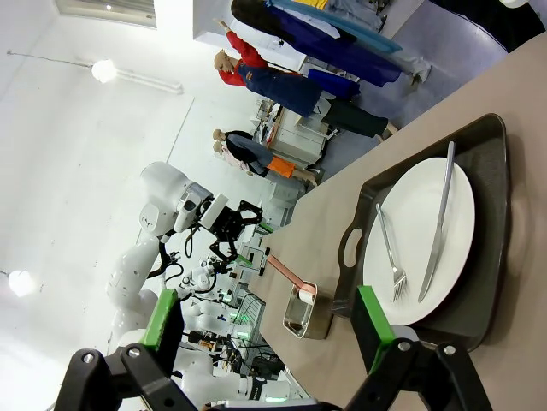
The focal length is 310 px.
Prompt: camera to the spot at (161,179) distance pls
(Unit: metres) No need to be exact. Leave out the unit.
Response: 0.7

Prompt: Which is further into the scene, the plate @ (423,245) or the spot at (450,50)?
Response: spot at (450,50)

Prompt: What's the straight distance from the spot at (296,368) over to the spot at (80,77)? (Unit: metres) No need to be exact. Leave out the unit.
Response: 5.7

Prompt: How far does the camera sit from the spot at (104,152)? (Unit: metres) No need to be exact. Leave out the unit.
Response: 4.6

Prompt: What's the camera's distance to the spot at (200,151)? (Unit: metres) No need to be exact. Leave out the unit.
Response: 5.0

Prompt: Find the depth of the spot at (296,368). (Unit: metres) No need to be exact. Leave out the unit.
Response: 0.7

